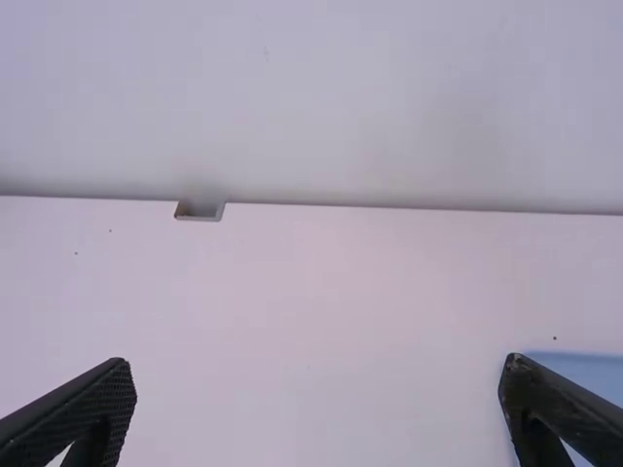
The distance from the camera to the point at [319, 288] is 430 millimetres.
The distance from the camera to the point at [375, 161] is 458 millimetres.
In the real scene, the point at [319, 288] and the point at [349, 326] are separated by 55 millimetres, point to point.
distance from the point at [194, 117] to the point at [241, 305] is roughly 220 millimetres
